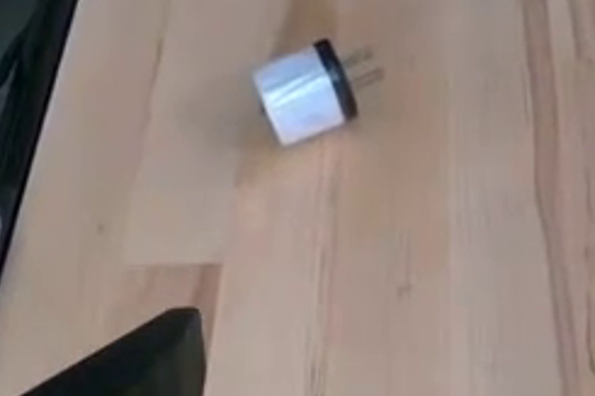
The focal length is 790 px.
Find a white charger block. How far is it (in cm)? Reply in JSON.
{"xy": [299, 81], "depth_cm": 30.9}
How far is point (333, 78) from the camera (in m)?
0.308
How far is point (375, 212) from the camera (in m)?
0.310
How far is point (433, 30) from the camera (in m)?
0.350
